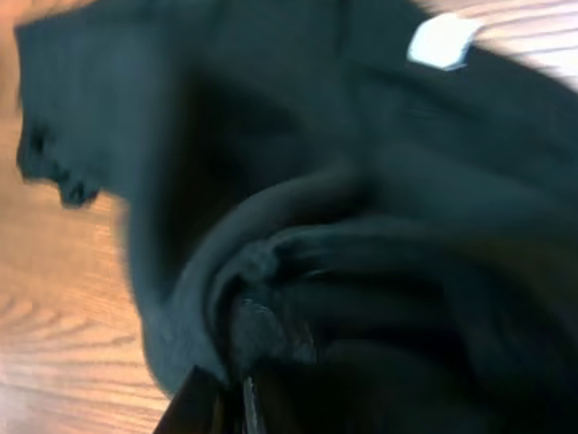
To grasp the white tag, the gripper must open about 3.2 cm.
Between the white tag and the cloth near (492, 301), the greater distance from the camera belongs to the white tag.
